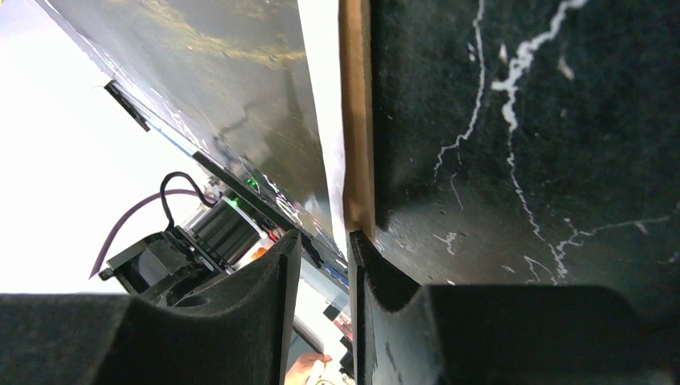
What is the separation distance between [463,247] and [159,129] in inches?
21.03

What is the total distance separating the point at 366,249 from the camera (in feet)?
0.38

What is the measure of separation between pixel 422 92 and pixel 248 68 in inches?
2.50

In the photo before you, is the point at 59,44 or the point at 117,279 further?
the point at 59,44

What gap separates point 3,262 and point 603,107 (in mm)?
719

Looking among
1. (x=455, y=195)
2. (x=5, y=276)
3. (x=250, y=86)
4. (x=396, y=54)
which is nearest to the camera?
(x=396, y=54)

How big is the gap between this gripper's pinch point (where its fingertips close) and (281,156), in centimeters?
4.5

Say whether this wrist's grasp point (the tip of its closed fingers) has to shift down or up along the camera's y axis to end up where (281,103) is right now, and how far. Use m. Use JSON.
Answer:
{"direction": "up", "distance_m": 0.048}

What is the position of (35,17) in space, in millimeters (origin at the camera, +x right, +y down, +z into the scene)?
(-364, -213, 411)

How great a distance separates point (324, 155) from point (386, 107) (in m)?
0.04

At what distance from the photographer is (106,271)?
1.039 feet

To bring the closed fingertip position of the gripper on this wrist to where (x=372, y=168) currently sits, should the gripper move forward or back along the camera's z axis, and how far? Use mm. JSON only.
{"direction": "back", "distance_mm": 51}

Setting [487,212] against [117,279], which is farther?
[117,279]

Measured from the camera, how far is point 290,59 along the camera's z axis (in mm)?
86

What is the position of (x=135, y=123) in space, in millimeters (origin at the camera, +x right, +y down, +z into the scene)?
(-332, -118, 559)

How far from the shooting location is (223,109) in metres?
0.17

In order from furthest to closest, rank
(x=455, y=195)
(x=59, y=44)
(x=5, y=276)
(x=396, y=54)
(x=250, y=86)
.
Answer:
(x=5, y=276) > (x=59, y=44) > (x=250, y=86) > (x=455, y=195) > (x=396, y=54)

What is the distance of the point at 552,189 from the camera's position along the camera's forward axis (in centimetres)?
6.3

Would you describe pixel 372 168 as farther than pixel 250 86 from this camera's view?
No

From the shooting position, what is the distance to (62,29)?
39.6 cm

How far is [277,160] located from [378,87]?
0.11 meters

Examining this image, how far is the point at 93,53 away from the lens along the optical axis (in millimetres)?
369

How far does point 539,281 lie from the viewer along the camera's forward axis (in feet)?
0.30

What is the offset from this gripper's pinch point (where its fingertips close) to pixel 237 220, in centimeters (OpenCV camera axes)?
(-10.1, 0.9, 21.7)

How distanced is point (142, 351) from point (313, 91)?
0.221ft

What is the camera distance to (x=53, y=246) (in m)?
0.55

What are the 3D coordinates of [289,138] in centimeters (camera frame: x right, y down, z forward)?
(-2.0, -2.2, 13.3)
